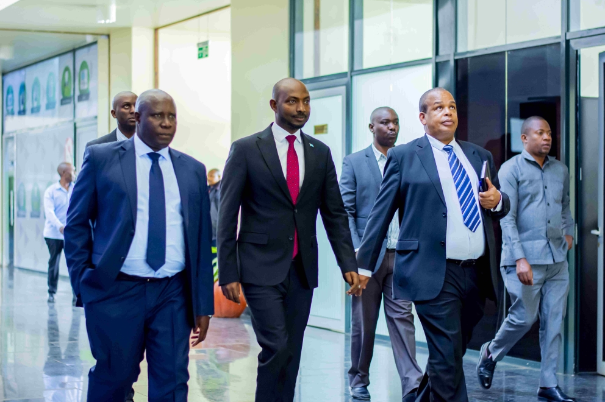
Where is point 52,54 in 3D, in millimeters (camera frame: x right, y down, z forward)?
(-5344, -3139, 18143)

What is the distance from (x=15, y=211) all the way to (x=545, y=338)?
54.7 ft

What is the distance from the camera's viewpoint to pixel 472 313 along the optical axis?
470 centimetres

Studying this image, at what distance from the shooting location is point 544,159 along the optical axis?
263 inches

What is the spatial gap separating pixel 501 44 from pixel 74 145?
36.8 feet

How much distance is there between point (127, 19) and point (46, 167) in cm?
579

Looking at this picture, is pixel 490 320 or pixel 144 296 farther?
pixel 490 320

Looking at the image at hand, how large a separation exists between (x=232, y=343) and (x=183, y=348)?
4883mm

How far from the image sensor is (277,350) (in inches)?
175

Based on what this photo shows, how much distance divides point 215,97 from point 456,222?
10761mm

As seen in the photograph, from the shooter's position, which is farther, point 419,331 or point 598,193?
point 419,331

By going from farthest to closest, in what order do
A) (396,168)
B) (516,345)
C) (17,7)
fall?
(17,7) → (516,345) → (396,168)

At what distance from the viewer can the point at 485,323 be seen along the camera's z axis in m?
8.09

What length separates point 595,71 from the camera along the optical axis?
7298mm

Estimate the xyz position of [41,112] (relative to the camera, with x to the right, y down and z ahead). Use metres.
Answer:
(-5.84, -1.97, 18.95)

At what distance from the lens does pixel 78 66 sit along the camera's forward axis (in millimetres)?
16908

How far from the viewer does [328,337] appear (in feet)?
31.2

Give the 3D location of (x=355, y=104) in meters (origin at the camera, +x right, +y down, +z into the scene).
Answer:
(0.61, -1.11, 9.76)

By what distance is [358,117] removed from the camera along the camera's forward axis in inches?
383

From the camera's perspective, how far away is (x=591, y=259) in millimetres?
7375

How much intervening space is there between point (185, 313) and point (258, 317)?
54cm

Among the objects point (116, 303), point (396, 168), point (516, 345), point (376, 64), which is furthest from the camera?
point (376, 64)
